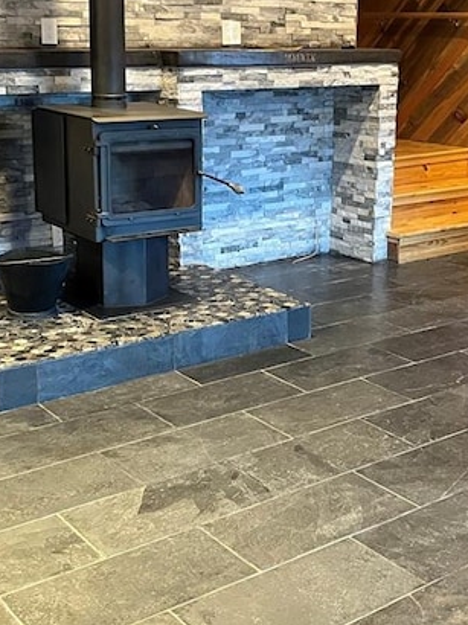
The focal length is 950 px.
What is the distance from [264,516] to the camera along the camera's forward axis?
2906mm

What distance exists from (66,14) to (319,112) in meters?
1.76

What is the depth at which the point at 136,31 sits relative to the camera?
16.4ft

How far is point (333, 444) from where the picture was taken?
11.1 ft

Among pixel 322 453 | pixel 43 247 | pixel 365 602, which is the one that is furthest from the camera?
pixel 43 247

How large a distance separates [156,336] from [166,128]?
0.90m

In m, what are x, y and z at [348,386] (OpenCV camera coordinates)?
(0.47, 0.30, 3.89)

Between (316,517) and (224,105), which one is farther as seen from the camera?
(224,105)

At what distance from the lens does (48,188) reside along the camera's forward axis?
4380 millimetres

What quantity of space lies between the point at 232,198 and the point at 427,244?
129 centimetres

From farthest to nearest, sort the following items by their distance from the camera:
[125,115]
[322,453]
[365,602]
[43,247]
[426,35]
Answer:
[426,35], [43,247], [125,115], [322,453], [365,602]

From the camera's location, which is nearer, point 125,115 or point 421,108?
point 125,115

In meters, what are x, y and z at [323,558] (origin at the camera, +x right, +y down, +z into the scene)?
(0.25, 0.69, 2.69)

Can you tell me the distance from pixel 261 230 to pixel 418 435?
253cm

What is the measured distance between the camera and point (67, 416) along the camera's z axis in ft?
11.8

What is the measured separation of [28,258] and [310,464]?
5.36ft

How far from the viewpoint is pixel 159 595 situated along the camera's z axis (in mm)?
2525

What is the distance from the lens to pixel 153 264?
4.34 metres

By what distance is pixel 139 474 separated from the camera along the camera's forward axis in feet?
10.3

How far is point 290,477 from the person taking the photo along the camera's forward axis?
10.3ft

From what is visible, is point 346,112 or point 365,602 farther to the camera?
point 346,112

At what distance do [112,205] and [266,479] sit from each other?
1.48m

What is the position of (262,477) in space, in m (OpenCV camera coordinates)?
(0.10, 0.54, 3.14)
